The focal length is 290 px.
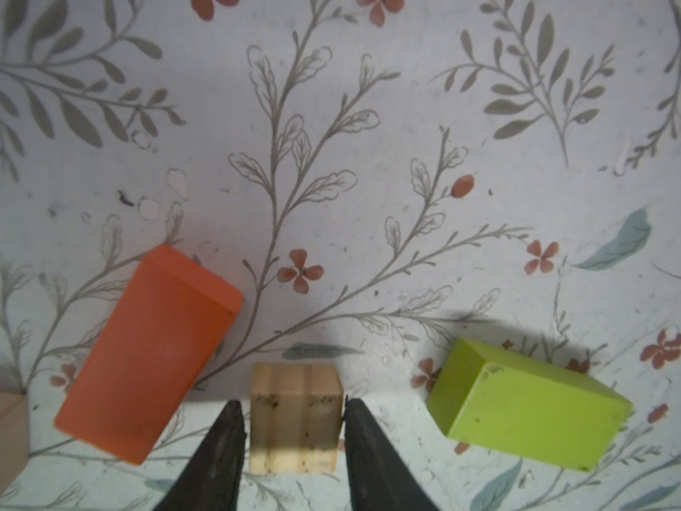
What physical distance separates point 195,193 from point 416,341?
0.089 m

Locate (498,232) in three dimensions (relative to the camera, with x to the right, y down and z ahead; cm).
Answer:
(5.2, -0.7, 10.5)

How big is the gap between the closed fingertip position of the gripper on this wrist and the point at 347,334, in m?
0.031

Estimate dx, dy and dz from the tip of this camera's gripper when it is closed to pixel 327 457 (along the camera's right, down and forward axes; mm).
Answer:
(10, 11, 1)

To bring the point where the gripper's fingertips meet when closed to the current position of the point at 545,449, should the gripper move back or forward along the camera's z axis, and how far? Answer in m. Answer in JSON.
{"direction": "forward", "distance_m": 0.019}

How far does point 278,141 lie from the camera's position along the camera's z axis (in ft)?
0.273

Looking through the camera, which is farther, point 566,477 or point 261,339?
point 566,477

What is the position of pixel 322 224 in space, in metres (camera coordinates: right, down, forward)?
(-0.007, -0.009, 0.092)

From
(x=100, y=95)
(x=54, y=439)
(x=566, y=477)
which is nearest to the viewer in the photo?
(x=100, y=95)

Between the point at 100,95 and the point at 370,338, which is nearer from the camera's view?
the point at 100,95

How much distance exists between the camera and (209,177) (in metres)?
0.081

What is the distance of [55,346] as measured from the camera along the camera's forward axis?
83 mm

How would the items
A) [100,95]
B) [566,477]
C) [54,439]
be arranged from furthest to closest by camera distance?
[566,477] > [54,439] > [100,95]

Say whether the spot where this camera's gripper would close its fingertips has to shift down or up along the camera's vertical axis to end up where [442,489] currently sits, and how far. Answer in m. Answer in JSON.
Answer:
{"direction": "down", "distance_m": 0.043}

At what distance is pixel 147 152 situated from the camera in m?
0.076

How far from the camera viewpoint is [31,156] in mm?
70

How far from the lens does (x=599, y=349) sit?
0.126 metres

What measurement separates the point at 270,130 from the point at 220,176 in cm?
2.0

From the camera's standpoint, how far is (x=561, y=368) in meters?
0.121

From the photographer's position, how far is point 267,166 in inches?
3.32

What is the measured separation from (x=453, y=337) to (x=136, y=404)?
10.7cm

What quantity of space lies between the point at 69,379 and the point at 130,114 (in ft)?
0.281

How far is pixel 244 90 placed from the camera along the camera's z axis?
0.078 meters

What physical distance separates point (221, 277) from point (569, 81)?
0.394 ft

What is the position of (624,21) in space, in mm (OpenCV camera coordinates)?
(81, -63, 96)

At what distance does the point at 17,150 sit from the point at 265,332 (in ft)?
0.289
